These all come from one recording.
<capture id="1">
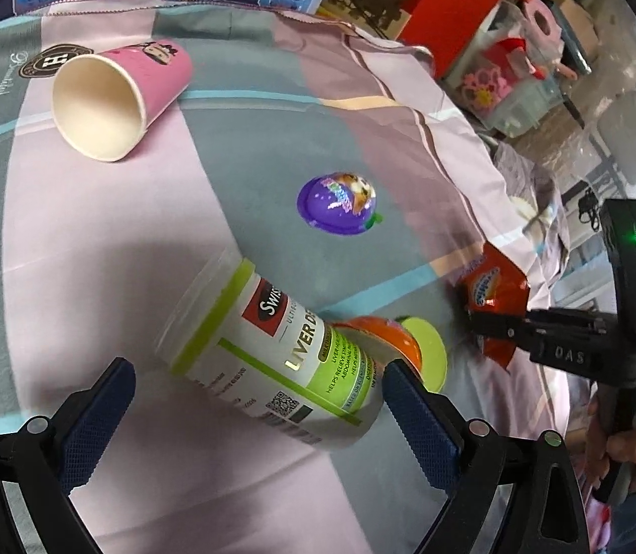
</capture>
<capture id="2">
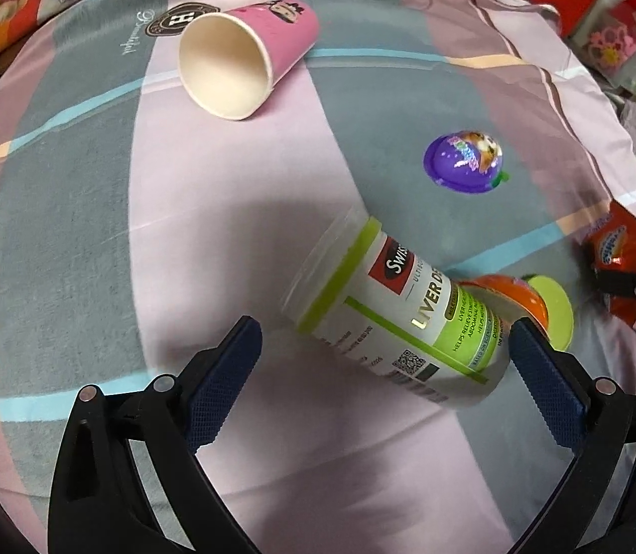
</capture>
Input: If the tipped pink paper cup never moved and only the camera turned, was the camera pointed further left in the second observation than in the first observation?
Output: Yes.
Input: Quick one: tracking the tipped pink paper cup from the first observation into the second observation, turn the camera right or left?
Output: Right.
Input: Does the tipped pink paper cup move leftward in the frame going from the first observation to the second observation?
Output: No.
